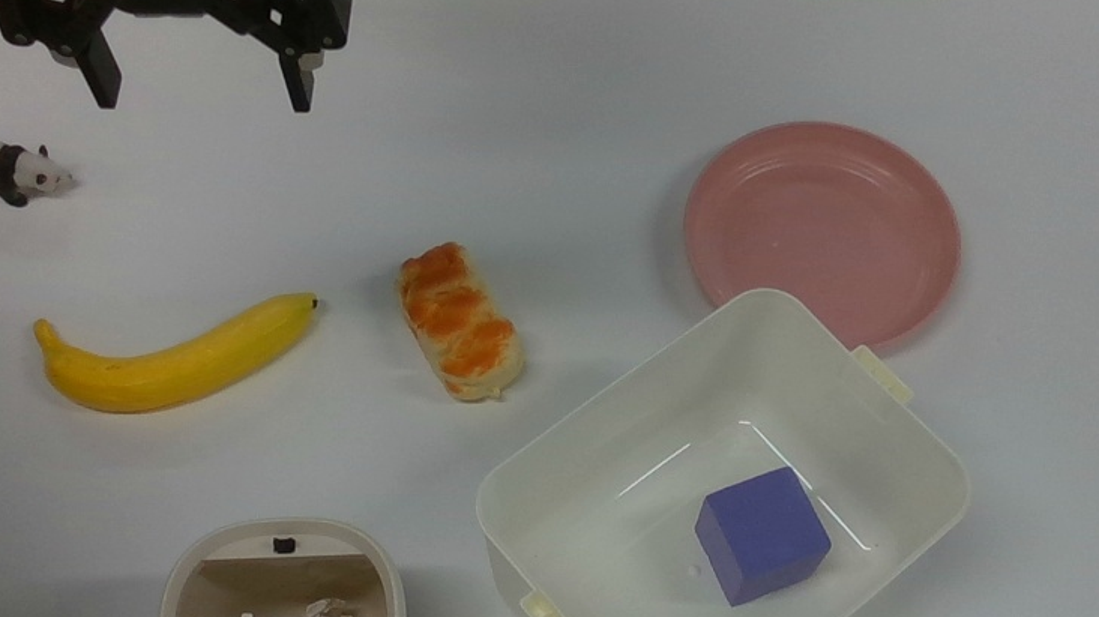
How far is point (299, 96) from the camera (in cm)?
62.3
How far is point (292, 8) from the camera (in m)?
0.594
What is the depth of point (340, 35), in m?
0.583
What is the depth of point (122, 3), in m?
0.559
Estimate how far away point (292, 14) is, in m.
0.593
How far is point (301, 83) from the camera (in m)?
0.620
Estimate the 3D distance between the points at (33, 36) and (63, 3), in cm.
2.2
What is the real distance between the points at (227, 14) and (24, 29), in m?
0.096
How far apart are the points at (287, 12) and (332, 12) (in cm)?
3.2
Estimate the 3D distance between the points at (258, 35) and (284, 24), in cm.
1.2
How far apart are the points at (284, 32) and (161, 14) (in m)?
0.052
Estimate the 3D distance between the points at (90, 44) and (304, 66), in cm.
9.6
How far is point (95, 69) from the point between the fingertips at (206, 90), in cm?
5.1
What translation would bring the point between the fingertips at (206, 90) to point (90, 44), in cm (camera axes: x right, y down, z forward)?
-4.4, -1.2, -3.2
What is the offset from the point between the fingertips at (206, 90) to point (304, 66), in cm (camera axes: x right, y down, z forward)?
5.2, -0.3, -2.9
